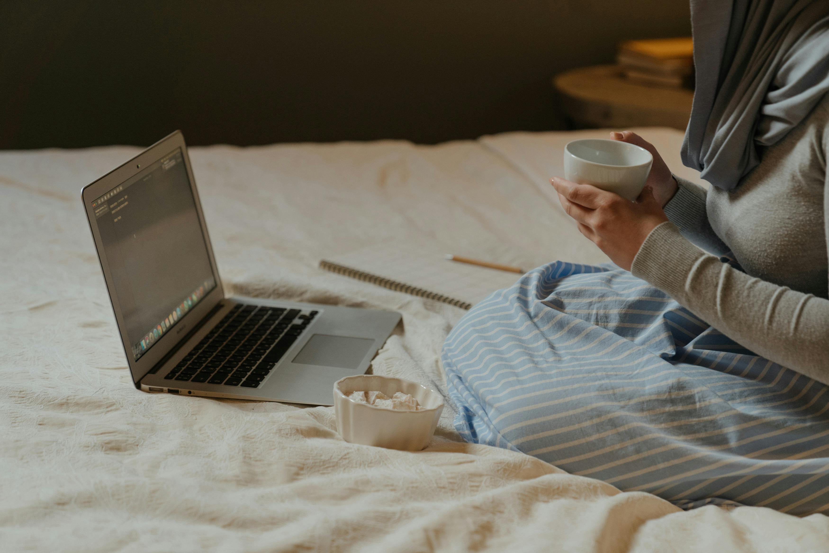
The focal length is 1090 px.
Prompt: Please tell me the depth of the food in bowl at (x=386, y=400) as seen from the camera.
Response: approx. 103.6 cm

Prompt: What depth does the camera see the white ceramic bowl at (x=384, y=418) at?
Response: approx. 101.1 cm

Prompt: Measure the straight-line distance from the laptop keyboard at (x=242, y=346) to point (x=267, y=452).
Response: approx. 24.1 cm

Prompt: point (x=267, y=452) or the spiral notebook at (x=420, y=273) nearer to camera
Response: point (x=267, y=452)

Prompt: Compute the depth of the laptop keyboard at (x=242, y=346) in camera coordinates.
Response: approx. 122.4 cm

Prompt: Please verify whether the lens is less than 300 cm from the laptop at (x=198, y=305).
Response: yes

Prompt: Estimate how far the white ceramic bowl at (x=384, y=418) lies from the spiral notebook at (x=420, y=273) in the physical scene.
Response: approx. 46.9 cm

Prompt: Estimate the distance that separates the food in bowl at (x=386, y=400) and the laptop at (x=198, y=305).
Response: approx. 34.5 cm

